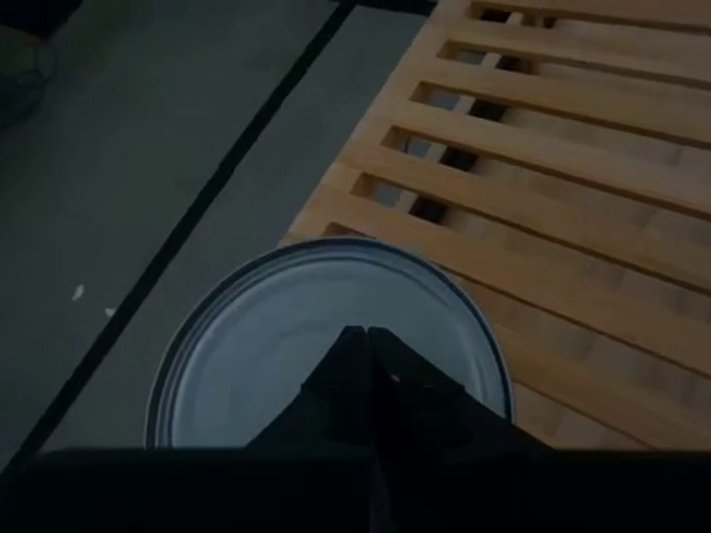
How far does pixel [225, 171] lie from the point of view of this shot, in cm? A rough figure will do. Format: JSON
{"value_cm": 130}
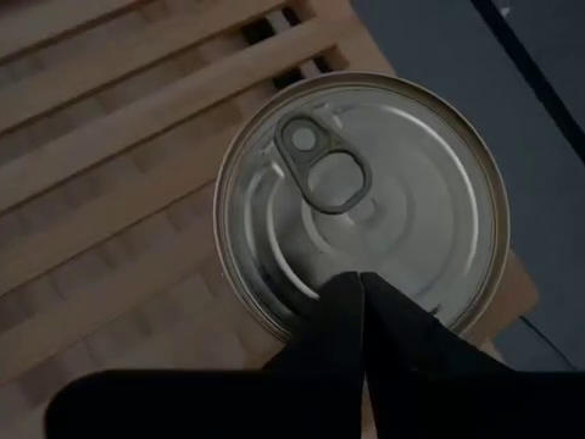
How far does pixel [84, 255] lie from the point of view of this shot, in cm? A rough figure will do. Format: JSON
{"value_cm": 15}
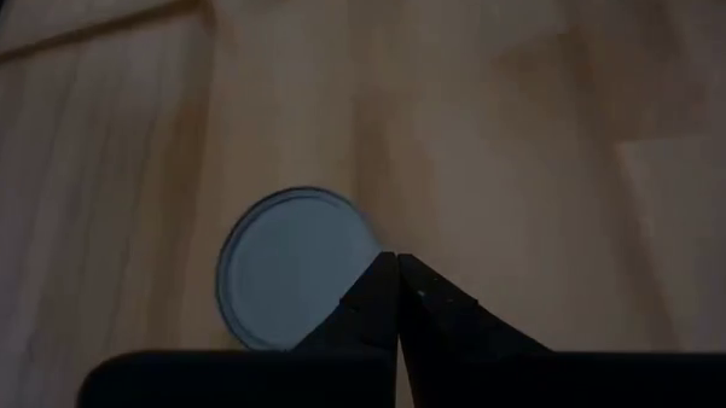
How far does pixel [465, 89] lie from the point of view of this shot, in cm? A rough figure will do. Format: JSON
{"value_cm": 23}
